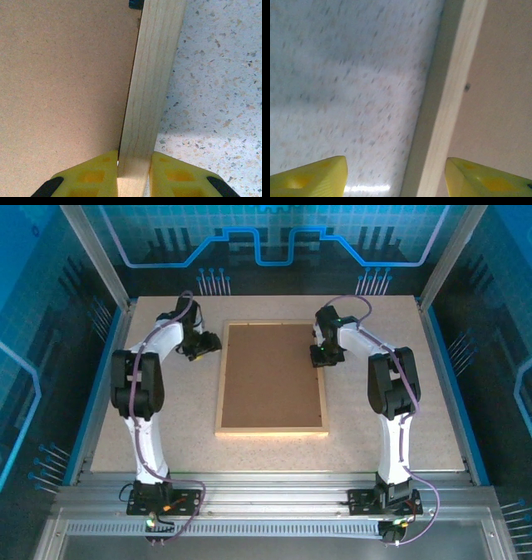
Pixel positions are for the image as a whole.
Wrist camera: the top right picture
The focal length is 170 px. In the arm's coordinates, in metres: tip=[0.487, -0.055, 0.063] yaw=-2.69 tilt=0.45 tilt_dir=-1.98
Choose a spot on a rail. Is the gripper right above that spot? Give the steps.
Rail: pixel (456, 86)
Where the gripper would land: (375, 135)
Error right in the picture ≈ 0.054 m
Error up in the picture ≈ 0.040 m
Picture right, in the arm's axes = (cos(yaw), sin(yaw)) = (cos(-2.69), sin(-2.69)) = (-0.900, -0.436)
Picture up, in the arm's axes = (-sin(yaw), cos(yaw)) = (0.436, -0.900)
Move = error right × picture right + error up × picture up = 0.054 × (-0.900, -0.436) + 0.040 × (0.436, -0.900) = (-0.031, -0.060) m
New position = tip + move = (0.487, -0.055) + (-0.031, -0.060) = (0.456, -0.115) m
Length of the move = √((-0.031)² + (-0.060)²) = 0.068 m
Lined up (within 0.02 m)? 0.068 ≥ 0.02, so no
